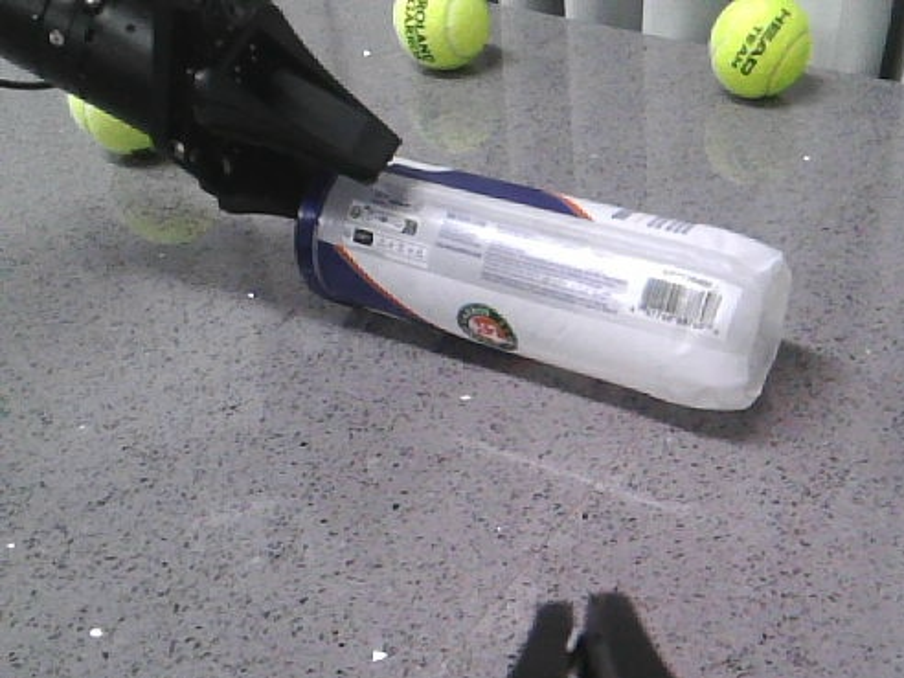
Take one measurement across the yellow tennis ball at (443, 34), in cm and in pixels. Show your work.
Physical size ≈ 6.6 cm
Edge pixels: (397, 34), (489, 34)
Size in the image = 489 - 397 = 92 px
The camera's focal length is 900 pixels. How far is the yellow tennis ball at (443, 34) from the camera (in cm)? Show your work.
Distance from the camera = focal length · physical size / size in the image = 900 · 6.6 / 92 = 64.6 cm
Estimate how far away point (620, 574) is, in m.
0.331
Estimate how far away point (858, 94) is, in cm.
62.1
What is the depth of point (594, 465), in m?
0.372
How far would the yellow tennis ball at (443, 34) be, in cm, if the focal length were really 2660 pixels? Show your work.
Distance from the camera = focal length · physical size / size in the image = 2660 · 6.6 / 92 = 190.8 cm
